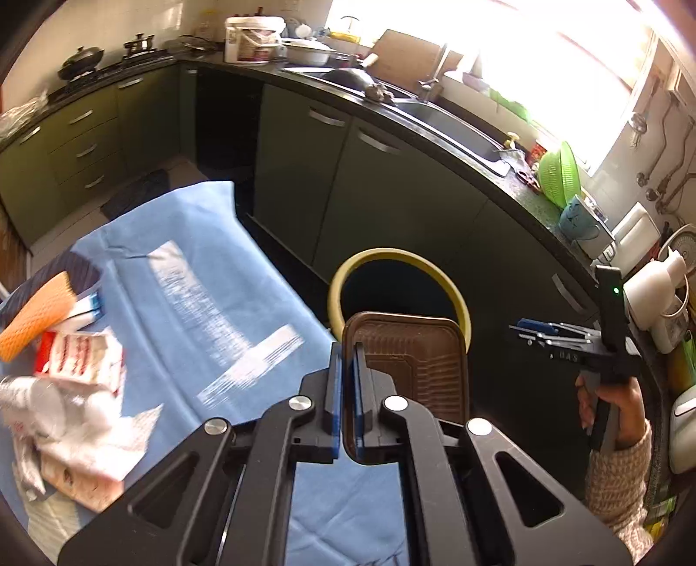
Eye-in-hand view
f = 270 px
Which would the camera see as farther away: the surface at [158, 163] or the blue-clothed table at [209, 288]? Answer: the surface at [158, 163]
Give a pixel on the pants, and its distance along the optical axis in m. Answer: can't see any pants
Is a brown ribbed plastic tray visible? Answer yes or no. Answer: yes
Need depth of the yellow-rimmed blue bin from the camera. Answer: 0.449 meters
